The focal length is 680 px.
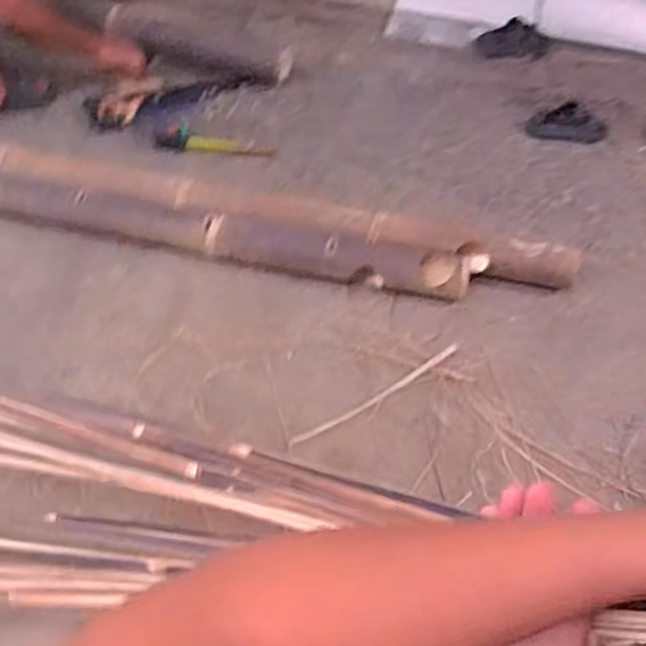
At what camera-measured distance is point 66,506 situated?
0.926 meters

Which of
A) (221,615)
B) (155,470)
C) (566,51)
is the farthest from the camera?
(566,51)

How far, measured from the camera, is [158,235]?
132.1 centimetres

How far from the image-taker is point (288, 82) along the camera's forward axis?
1.781 metres

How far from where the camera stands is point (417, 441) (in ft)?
3.609

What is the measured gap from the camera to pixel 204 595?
265 millimetres

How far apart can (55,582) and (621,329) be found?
1.105 metres

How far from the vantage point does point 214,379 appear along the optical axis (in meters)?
1.138

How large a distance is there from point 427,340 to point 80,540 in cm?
80.6

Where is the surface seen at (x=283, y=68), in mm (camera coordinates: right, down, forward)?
(-113, -606, 1784)

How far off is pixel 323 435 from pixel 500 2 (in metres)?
1.538

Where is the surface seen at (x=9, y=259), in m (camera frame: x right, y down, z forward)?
(-0.574, -0.105, 1.208)

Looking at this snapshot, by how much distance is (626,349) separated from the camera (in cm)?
125.8

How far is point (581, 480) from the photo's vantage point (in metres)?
1.079

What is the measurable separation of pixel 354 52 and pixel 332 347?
3.270 ft

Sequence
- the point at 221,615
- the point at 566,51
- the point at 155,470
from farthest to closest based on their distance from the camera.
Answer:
the point at 566,51 → the point at 155,470 → the point at 221,615

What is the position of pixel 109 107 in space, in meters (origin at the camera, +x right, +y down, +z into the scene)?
(-0.511, -0.486, 1.633)

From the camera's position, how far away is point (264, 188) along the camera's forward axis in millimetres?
1397

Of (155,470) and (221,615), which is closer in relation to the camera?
(221,615)

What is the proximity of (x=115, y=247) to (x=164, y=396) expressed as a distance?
1.150ft

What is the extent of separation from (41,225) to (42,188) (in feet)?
0.302

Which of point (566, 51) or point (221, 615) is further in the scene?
point (566, 51)
